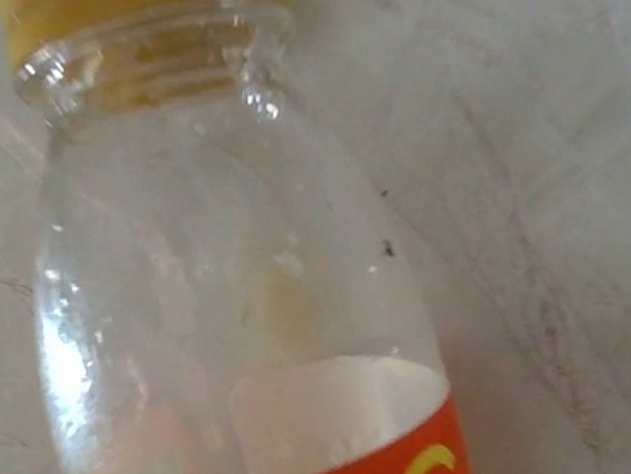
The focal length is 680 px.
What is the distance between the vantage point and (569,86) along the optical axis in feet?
0.368

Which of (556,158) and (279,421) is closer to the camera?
(279,421)

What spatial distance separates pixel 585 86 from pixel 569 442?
0.201 feet

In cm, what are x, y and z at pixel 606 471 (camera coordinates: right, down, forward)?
(5.2, 4.2, 12.1)

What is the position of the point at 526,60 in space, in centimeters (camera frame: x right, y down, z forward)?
(3.3, -2.8, 11.3)

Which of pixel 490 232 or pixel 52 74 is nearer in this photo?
pixel 52 74

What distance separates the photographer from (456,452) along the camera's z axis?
0.091 meters

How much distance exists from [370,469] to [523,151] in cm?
6.2

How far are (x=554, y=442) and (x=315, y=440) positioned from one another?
0.209 feet

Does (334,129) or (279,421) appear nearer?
(279,421)

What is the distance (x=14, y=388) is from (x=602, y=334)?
11.8 centimetres

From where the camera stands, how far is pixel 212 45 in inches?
3.61

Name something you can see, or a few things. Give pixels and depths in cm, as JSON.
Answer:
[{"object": "orange-labelled bottle", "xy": [274, 449], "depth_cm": 7.6}]

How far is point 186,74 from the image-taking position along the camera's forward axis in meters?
0.091

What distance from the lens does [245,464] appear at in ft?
0.246

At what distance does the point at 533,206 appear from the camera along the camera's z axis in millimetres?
116

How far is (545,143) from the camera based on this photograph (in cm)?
11.4

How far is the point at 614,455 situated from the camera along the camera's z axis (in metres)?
0.121
